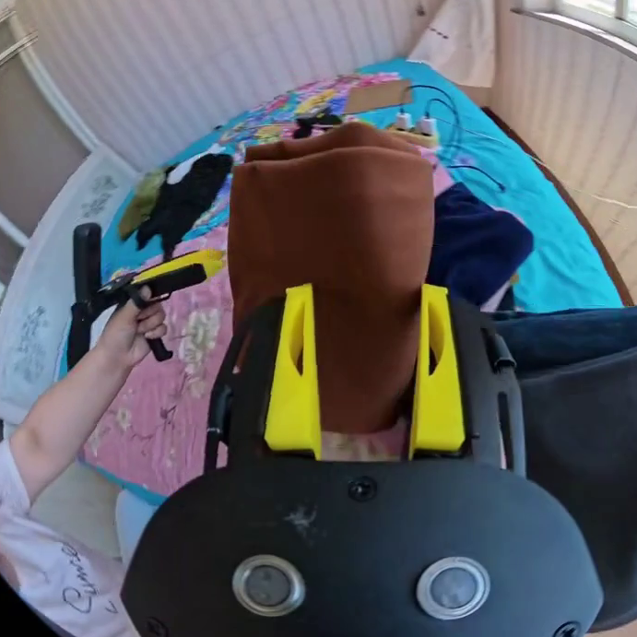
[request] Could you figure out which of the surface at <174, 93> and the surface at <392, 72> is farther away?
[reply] The surface at <174, 93>
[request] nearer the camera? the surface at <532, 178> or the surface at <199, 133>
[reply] The surface at <532, 178>
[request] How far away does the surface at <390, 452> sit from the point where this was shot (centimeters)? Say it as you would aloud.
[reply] Thirty-five centimetres
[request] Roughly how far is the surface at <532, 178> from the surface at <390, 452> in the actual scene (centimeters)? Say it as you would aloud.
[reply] Sixty-eight centimetres
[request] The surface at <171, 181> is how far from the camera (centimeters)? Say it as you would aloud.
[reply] One hundred five centimetres
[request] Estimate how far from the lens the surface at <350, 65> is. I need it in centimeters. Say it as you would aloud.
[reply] Ninety-five centimetres
